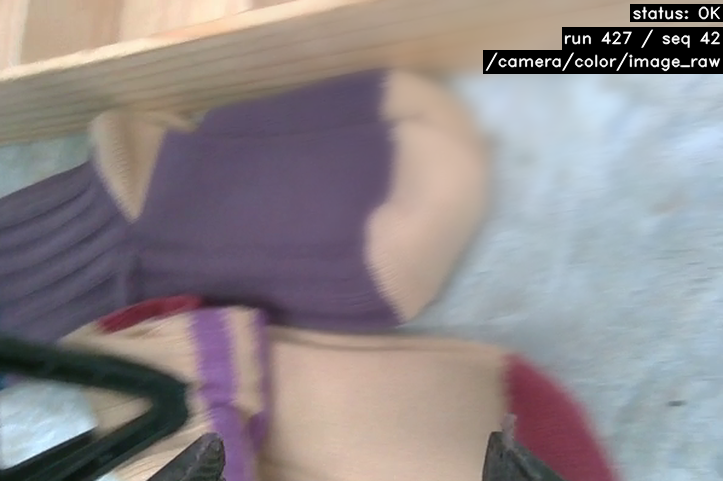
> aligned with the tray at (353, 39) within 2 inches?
no
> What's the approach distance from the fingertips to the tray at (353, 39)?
4.4 inches
